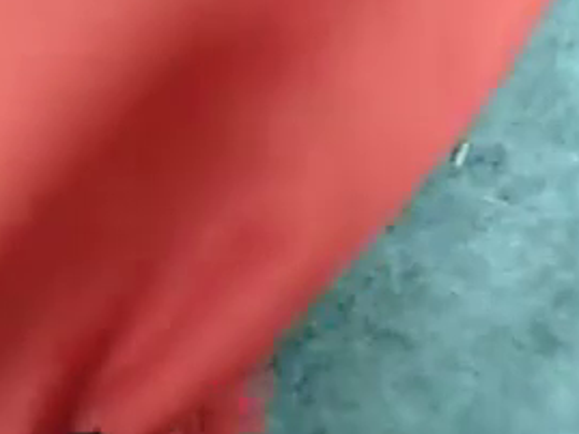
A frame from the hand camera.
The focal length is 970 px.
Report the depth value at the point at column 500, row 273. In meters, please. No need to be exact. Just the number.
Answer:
0.15
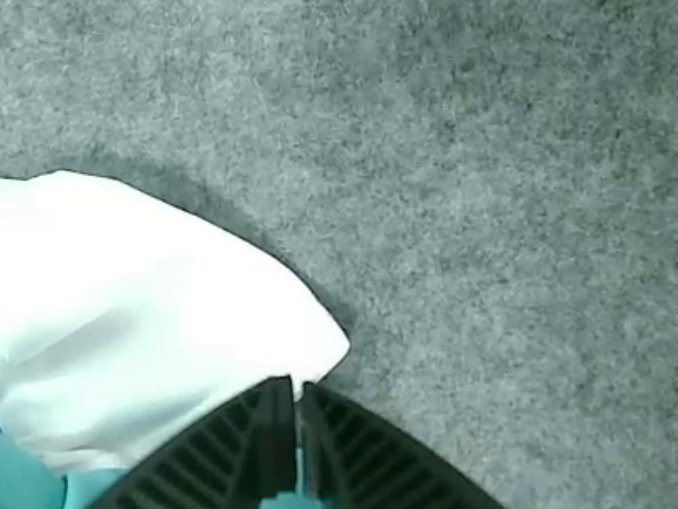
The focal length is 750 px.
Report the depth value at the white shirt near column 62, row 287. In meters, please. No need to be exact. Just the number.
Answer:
0.22
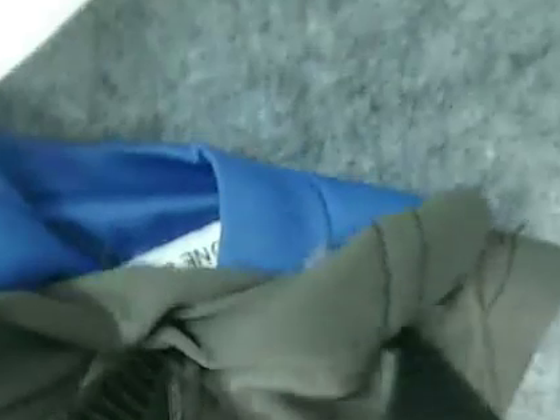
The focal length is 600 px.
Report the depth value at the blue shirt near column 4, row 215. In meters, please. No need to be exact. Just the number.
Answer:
0.09
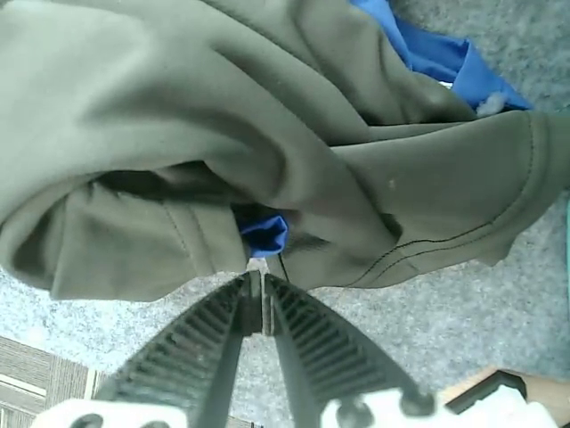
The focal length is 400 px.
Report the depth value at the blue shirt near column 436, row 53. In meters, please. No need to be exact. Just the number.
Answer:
0.18
